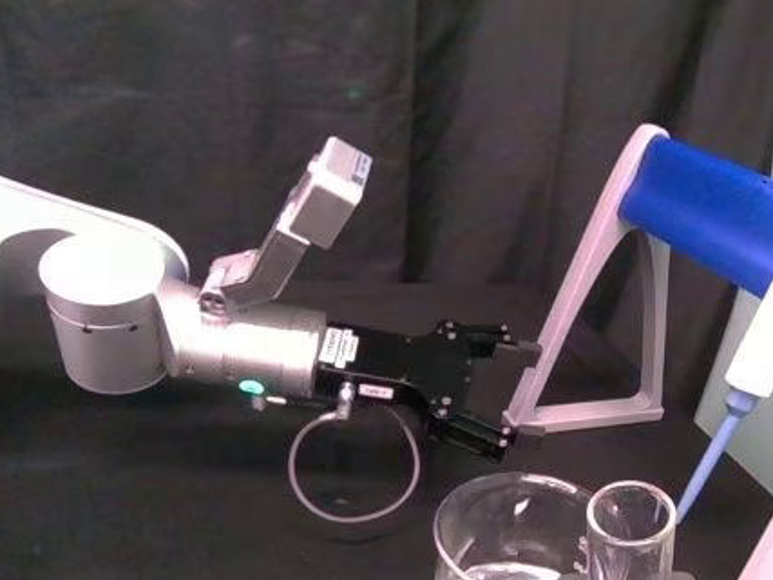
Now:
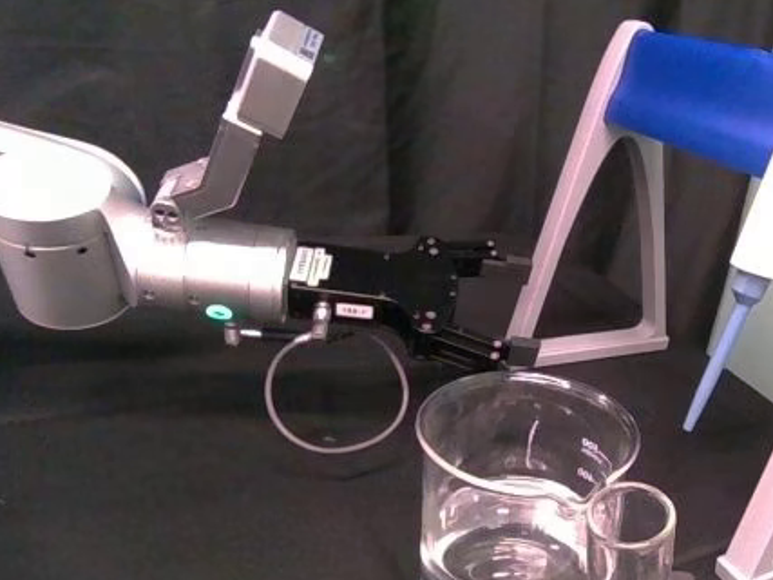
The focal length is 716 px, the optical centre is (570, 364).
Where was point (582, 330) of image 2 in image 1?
[583, 398]
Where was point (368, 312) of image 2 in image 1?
[388, 393]
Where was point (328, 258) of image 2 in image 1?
[355, 340]
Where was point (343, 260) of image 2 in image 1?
[368, 342]
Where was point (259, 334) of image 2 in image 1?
[284, 401]
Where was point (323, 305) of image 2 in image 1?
[347, 385]
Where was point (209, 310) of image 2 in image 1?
[242, 385]
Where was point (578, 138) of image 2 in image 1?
[592, 226]
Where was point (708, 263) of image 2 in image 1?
[706, 325]
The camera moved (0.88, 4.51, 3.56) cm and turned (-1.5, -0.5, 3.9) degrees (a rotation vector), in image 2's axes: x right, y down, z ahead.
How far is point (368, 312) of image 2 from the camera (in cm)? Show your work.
Same point in image 1: (388, 393)
Lens distortion: small
With the camera's turn undone = (388, 393) rotated by (1.5, 0.5, -3.9) degrees = (397, 386)
Parallax in y = 386 - 312 = 74 px
Pixels from centre = 386 - 364 = 22 px
Depth = (focal length × move down - pixels from centre × move ahead) / parallax = (716 × 4.51 - 22 × 3.56) / 74 = (3229.16 - 78.32) / 74 = 3150.84 / 74 = 42.6 cm
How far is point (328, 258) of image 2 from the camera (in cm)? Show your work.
Same point in image 1: (355, 340)
Lens distortion: small
With the camera's turn undone = (355, 340) rotated by (1.5, 0.5, -3.9) degrees = (360, 336)
Parallax in y = 336 - 258 = 78 px
Pixels from centre = 336 - 364 = -28 px
Depth = (focal length × move down - pixels from centre × move ahead) / parallax = (716 × 4.51 - (-28) × 3.56) / 78 = (3229.16 - (-99.68)) / 78 = 3328.84 / 78 = 42.7 cm
